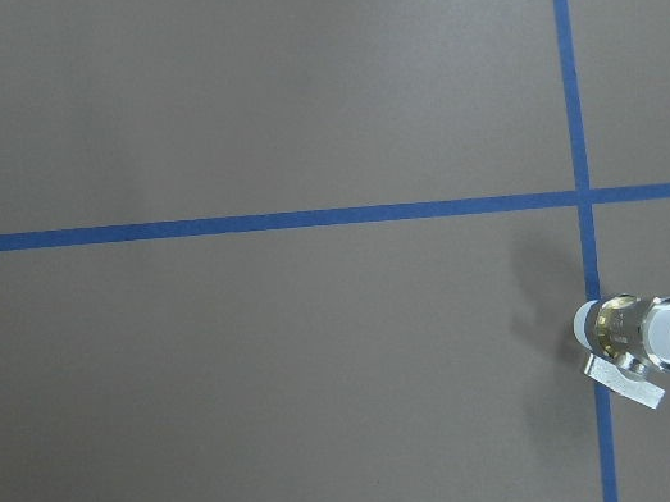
So how far away from us is point <81, 293> in this picture? (in mm) Tell me briefly.
Answer: 358 millimetres, roughly.
What's the distance from my viewpoint to point <12, 165>? (in mm) Tell me briefly.
Answer: About 358 millimetres from the camera.
How long would a straight line from point <12, 165> to point <296, 160> be? (in mm) Tell me briefly.
Answer: I get 173 millimetres.
For the log: distance between point <611, 92> and point <81, 293>? (in mm) Tell me briefly.
Answer: Around 367 millimetres.
Give me the depth of point <177, 81>. (in mm) Tell me briefly.
Answer: Looks like 372 millimetres.
How far from point <328, 288> is point <31, 60>? (in mm) Tell me briefly.
Answer: Approximately 230 millimetres.
What's the z-distance of point <328, 288> from the camera? (in mm) Tell me briefly.
Answer: Close to 376 millimetres.
